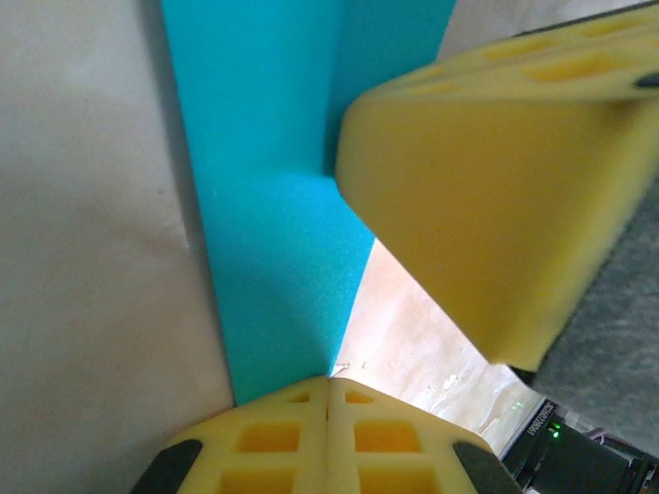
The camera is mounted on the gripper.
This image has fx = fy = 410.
ok so the surface at (x=61, y=68) and the surface at (x=532, y=424), which one is further away from the camera in this shot
The surface at (x=532, y=424)
What depth does the camera see the surface at (x=70, y=473) at?
Approx. 5.7 cm
Roughly how far is the surface at (x=61, y=68) from the surface at (x=511, y=164) in the actual scene?
Approx. 4.7 cm
